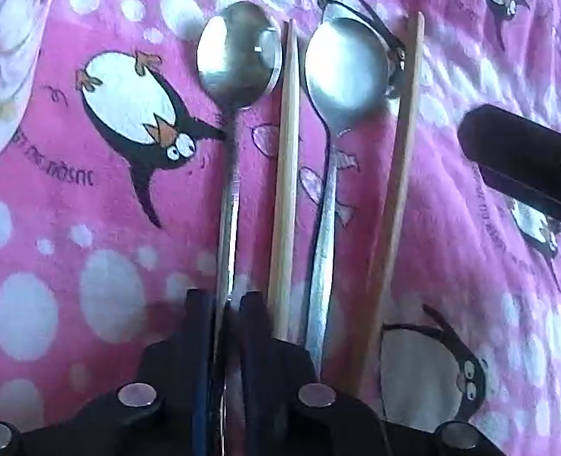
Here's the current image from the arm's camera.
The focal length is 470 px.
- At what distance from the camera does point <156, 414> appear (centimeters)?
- 7.6 centimeters or so.
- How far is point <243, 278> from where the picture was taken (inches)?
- It's about 5.3 inches away.
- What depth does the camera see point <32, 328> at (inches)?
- Depth: 4.0 inches.
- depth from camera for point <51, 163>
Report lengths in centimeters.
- Approximately 12.1 centimeters.
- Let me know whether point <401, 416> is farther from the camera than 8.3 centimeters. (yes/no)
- yes
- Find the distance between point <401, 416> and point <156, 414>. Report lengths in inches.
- It comes to 3.6 inches.
